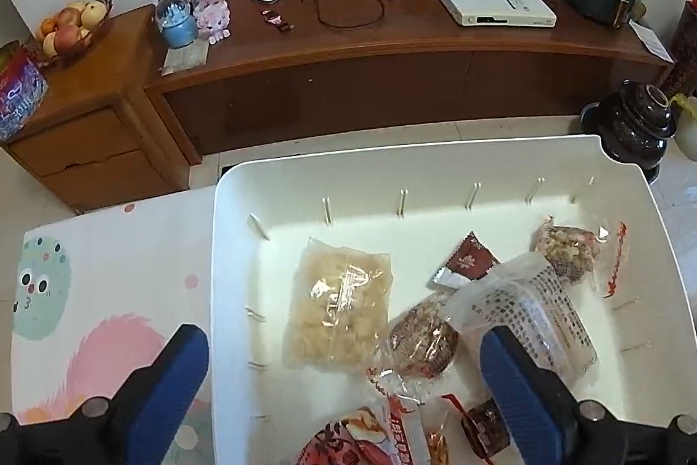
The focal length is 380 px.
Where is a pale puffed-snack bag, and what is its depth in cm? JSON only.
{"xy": [339, 304], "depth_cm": 25.1}
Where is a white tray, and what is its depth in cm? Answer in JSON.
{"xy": [244, 243], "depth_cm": 26.8}
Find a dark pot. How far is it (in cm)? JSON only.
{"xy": [638, 119], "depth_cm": 83.8}
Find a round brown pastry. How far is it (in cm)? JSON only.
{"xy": [423, 341], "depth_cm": 24.0}
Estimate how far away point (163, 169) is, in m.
0.99
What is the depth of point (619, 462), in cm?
4.9
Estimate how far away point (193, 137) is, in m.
1.09
